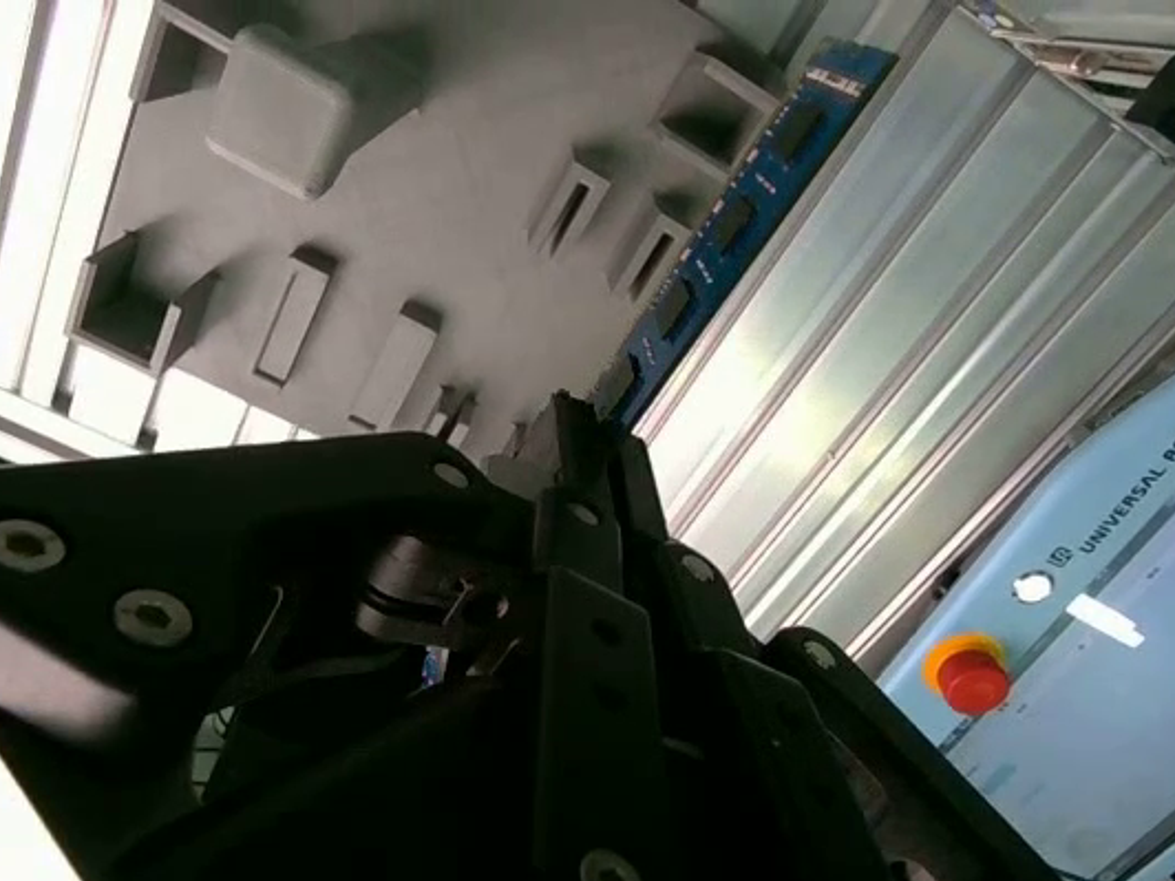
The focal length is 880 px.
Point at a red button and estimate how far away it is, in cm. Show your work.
Location: (972, 678)
Endpoints: (943, 697), (1000, 668)
Size in pixels = sqrt((1000 - 943)**2 + (697 - 668)**2) = 64 px
Real size ~ 2.7 cm
Depth = focal length * real size / size in pixels = 880 * 2.7 / 64 = 37.1 cm
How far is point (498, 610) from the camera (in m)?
0.107
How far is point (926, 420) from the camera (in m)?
0.381
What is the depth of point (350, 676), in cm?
10.7
